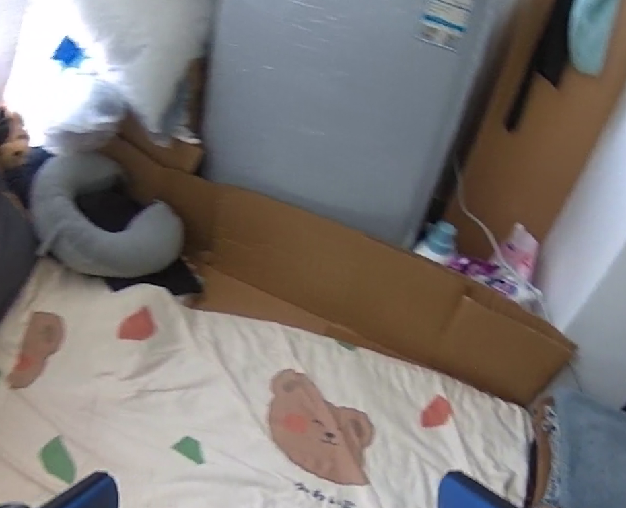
Q1. Using depth, how far is the surface at (x=351, y=130) from the cream bear-print bed sheet at (x=213, y=397)? Use millimetres.
A1. 479 mm.

Q2. Let me check the distance from the surface at (x=435, y=127) to the surface at (x=106, y=442). Use millimetres.
A2. 675 mm.

Q3. Tell me the distance from the viewpoint to the surface at (x=91, y=316). Use millimetres.
A3. 711 mm.

Q4. The cream bear-print bed sheet at (x=213, y=397): less than 1100 mm from camera?
A4. Yes.

Q5. How far back from the lens is the surface at (x=624, y=124)? Use millimetres.
A5. 778 mm.

